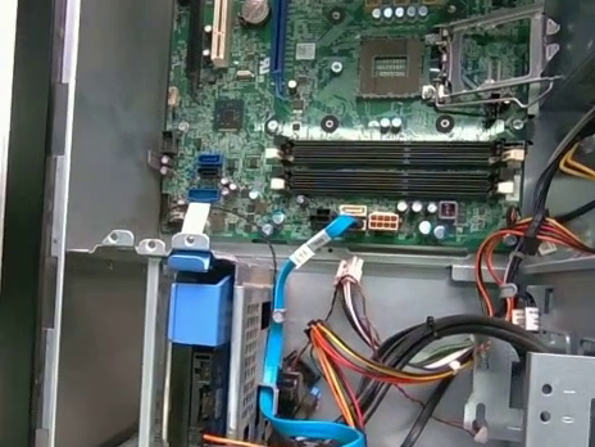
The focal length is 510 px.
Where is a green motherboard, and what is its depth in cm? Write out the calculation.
Pixel: (309, 111)
Endpoints: (168, 95), (528, 110)
Apparent span = sqrt((528 - 168)^2 + (110 - 95)^2) = 360 px
Real span: about 24.2 cm
Depth = focal length * real span / apparent span = 510 * 24.2 / 360 = 34.3 cm
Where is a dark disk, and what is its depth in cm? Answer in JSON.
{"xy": [446, 123], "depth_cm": 33.0}
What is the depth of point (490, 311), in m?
0.31
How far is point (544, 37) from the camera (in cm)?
29.4
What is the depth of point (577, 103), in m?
0.31
